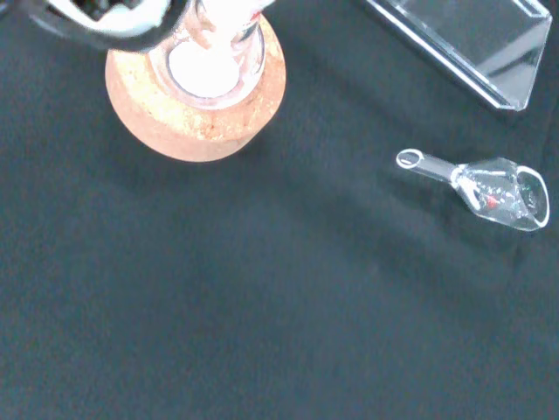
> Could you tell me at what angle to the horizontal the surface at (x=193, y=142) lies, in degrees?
87 deg.
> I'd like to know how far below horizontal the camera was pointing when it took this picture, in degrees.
62 deg.
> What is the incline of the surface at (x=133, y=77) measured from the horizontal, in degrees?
10 deg.
